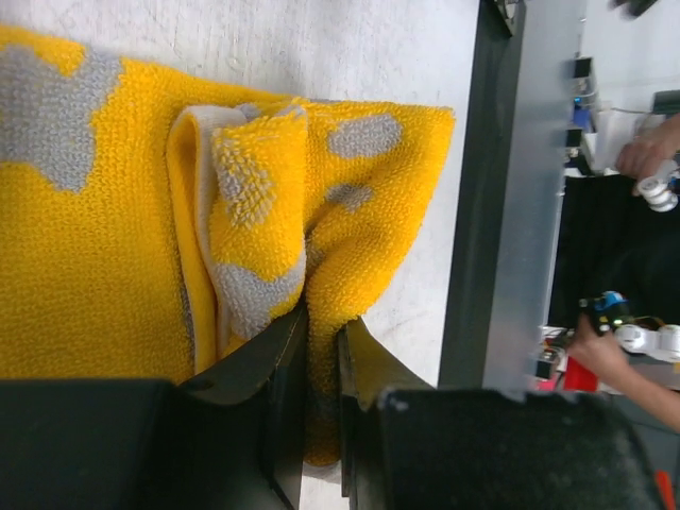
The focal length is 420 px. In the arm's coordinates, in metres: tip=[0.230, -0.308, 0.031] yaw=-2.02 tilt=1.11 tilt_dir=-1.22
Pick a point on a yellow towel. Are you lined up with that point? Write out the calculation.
Yellow towel: at (95, 266)
Going straight down, the gripper lands at: (284, 298)
Gap right in the picture ≈ -0.071 m
Gap up in the picture ≈ 0.026 m
Picture right, in the arm's axes = (cos(yaw), sin(yaw)) = (cos(-2.02), sin(-2.02)) = (-0.434, -0.901)
Picture up, in the arm's axes = (-sin(yaw), cos(yaw)) = (0.901, -0.434)
Move = gap right × picture right + gap up × picture up = -0.071 × (-0.434, -0.901) + 0.026 × (0.901, -0.434) = (0.054, 0.053) m
Target = tip + move = (0.230, -0.308) + (0.054, 0.053) = (0.284, -0.255) m
Distance to move = √(0.054² + 0.053²) = 0.076 m
Lined up (within 0.02 m)? 0.076 ≥ 0.02, so no
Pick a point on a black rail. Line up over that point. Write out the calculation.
Black rail: at (478, 213)
Going straight down, the gripper lands at: (284, 298)
Gap right in the picture ≈ 0.241 m
Gap up in the picture ≈ 0.018 m
Picture right, in the arm's axes = (cos(yaw), sin(yaw)) = (cos(-2.02), sin(-2.02)) = (-0.434, -0.901)
Picture up, in the arm's axes = (-sin(yaw), cos(yaw)) = (0.901, -0.434)
Move = gap right × picture right + gap up × picture up = 0.241 × (-0.434, -0.901) + 0.018 × (0.901, -0.434) = (-0.088, -0.225) m
Target = tip + move = (0.230, -0.308) + (-0.088, -0.225) = (0.142, -0.533) m
Distance to move = √((-0.088)² + (-0.225)²) = 0.242 m
Lined up before the move (within 0.02 m)? 0.242 ≥ 0.02, so no
